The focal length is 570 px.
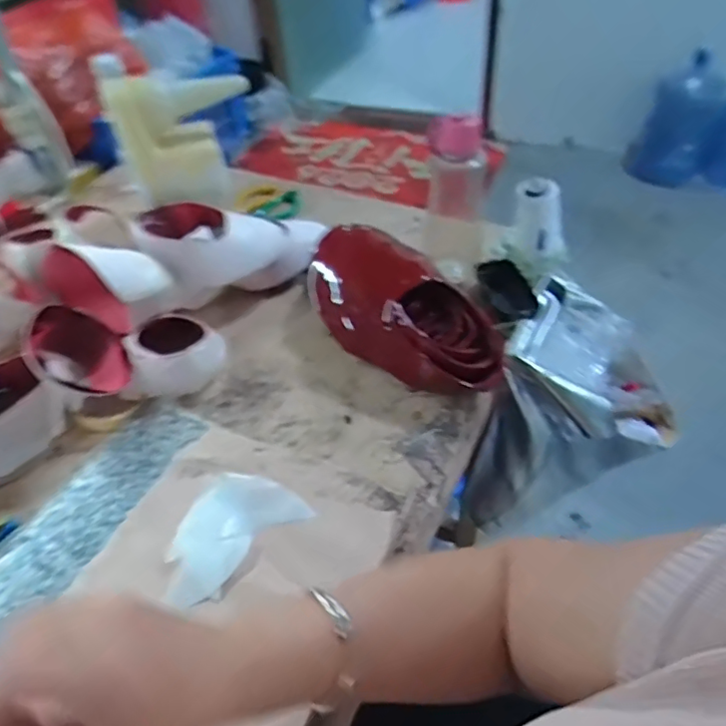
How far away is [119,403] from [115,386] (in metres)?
0.039

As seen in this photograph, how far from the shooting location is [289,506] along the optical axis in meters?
0.487

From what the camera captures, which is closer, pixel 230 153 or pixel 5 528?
pixel 5 528

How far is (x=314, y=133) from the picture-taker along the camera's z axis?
8.972ft

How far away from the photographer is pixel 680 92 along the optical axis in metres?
1.872

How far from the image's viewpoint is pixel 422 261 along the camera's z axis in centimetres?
63.3

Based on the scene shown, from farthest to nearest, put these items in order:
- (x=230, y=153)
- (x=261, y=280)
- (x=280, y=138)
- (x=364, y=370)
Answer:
(x=280, y=138) > (x=230, y=153) > (x=261, y=280) > (x=364, y=370)

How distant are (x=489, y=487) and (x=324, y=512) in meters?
0.344

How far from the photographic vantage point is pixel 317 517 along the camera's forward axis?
487 millimetres

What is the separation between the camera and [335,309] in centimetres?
65.4

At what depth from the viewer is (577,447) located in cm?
71.2

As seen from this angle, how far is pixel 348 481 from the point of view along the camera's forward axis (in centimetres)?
51.3

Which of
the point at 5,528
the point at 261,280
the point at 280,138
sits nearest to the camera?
the point at 5,528

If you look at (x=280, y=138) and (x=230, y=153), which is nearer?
(x=230, y=153)

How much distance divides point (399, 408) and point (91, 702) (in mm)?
397

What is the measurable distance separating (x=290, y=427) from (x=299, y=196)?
1.498ft

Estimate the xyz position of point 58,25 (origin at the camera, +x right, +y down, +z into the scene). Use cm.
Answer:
(-51.2, -56.7, 95.9)

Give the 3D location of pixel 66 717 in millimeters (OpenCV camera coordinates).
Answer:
(-125, 149, 240)

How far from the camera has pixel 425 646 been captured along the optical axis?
35.2 cm

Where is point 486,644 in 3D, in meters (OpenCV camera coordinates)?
(0.074, 0.170, 0.345)

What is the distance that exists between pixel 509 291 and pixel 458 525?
0.505m

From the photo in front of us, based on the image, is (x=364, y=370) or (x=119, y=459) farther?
(x=364, y=370)

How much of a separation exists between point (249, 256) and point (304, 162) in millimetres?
1823
